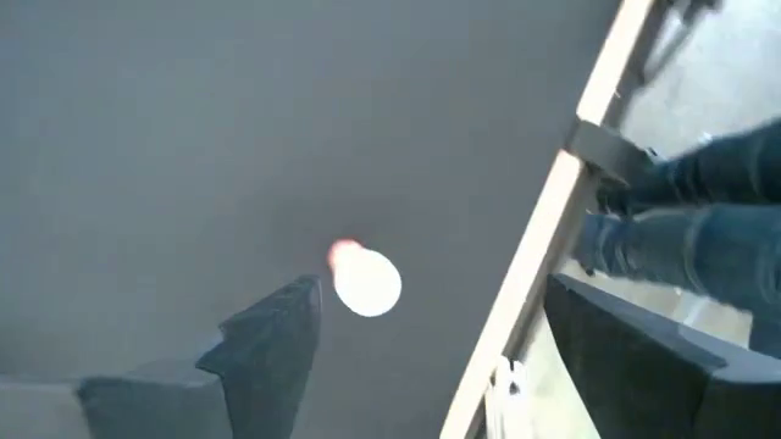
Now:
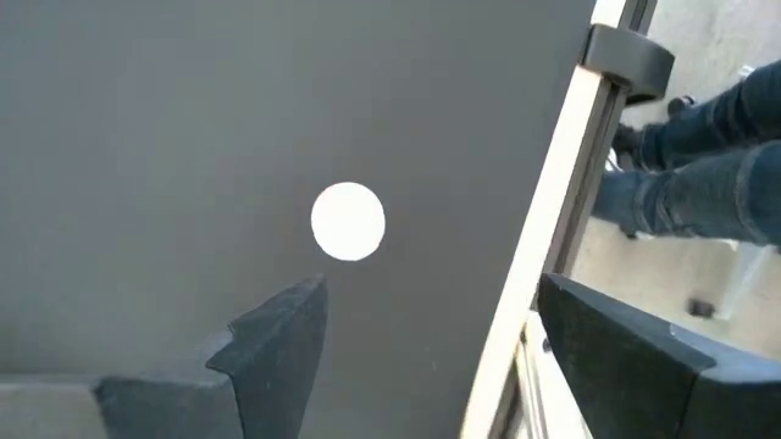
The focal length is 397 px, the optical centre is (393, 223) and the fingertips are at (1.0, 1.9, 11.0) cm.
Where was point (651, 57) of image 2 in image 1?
[623, 153]
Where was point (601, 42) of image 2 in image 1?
[584, 136]
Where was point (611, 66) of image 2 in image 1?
[592, 157]
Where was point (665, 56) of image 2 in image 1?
[633, 150]
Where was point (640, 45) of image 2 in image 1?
[615, 142]
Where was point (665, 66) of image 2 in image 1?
[632, 157]
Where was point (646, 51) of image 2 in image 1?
[619, 148]
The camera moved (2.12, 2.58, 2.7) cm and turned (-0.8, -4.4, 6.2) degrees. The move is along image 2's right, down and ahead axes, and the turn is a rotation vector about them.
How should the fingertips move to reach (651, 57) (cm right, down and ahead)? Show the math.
Same point in image 1: (623, 153)
Lens distortion: small
Corrected for the turn = (623, 153) rotated by (0.8, 4.4, -6.2) degrees = (657, 116)
Parallax in y = 116 - 57 = 59 px
Pixels from centre = 116 - 223 = -107 px
Depth = (focal length × move down - pixels from centre × move ahead) / parallax = (397 × 2.58 - (-107) × 2.7) / 59 = (1024.26 - (-288.9)) / 59 = 1313.16 / 59 = 22.3 cm
Right of the camera ≈ 14.7 cm
Down from the camera ≈ -9.4 cm
Offset = (right, down, depth) - fingertips = (14.7, -9.4, 22.3) - (1.0, 1.9, 11.0) = (13.7, -11.3, 11.3) cm
Between the fingers? no
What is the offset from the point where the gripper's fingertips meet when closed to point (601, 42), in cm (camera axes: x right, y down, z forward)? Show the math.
Same point in image 1: (584, 136)
Lens distortion: small
Corrected for the turn = (584, 136) rotated by (0.8, 4.4, -6.2) degrees = (612, 104)
Parallax in y = 104 - 42 = 62 px
Pixels from centre = 104 - 223 = -119 px
Depth = (focal length × move down - pixels from centre × move ahead) / parallax = (397 × 2.58 - (-119) × 2.7) / 62 = (1024.26 - (-321.3)) / 62 = 1345.56 / 62 = 21.7 cm
Right of the camera ≈ 11.5 cm
Down from the camera ≈ -10.0 cm
Offset = (right, down, depth) - fingertips = (11.5, -10.0, 21.7) - (1.0, 1.9, 11.0) = (10.5, -11.9, 10.7) cm
Between the fingers? no
